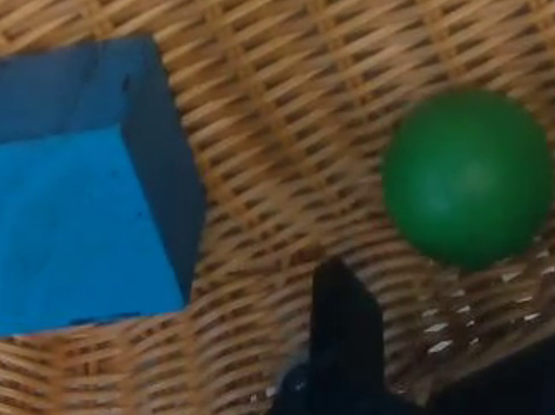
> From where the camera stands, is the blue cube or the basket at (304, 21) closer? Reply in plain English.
It looks like the blue cube is nearer.
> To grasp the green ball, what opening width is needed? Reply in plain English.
Probably around 1.6 in.
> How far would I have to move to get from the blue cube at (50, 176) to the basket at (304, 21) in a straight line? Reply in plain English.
I get 3.0 in.
